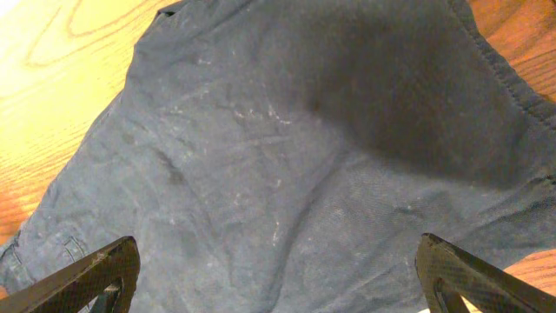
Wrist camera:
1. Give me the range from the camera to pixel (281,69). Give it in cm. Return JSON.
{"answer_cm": 23.2}
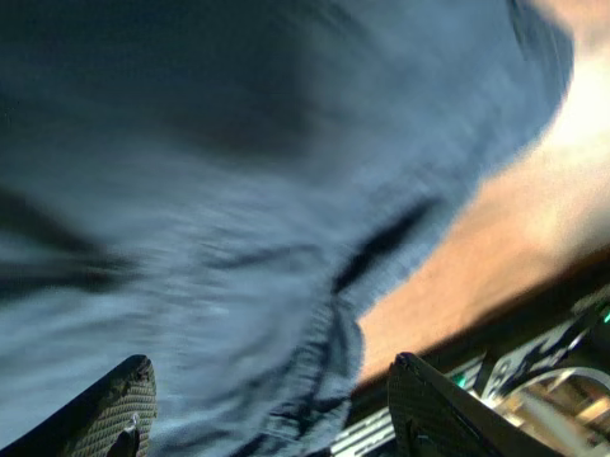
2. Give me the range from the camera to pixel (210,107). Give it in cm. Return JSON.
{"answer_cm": 12.0}
